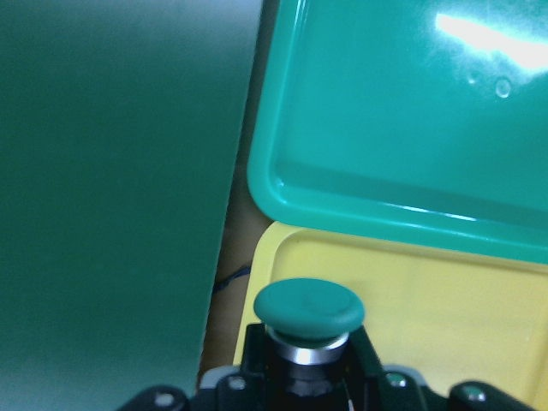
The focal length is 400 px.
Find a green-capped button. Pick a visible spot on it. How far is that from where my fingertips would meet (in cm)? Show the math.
Where the fingertips would meet: at (305, 348), depth ≈ 16.0 cm
Green-capped button: at (306, 308), depth ≈ 14.1 cm
Ahead = object depth - fingertip depth = 14.1 - 16.0 = -1.9 cm
Right of the fingertips ≈ -0.1 cm
Down from the fingertips ≈ -2.1 cm
Distance = √(ahead² + right² + down²) = √((-1.9)² + (-0.1)² + (-2.1)²) = 2.8 cm
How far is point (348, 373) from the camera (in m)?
0.14
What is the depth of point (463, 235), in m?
0.30
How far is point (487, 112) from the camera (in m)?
0.31
